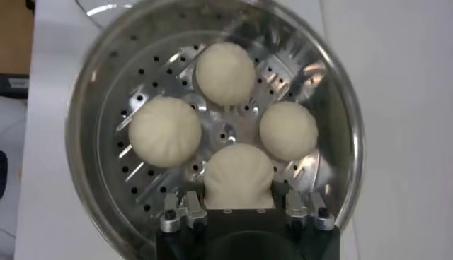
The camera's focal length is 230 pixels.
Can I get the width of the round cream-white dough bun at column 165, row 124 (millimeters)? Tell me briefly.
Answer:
72mm, roughly.
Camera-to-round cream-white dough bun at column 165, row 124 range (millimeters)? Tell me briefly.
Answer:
Roughly 228mm.
